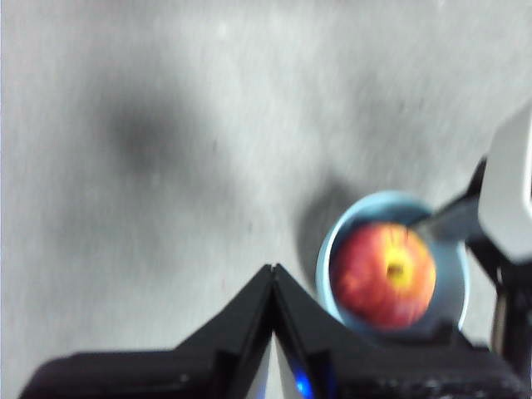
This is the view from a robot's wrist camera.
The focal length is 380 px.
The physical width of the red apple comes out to 7.2 cm.
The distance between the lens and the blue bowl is 28.9 cm.
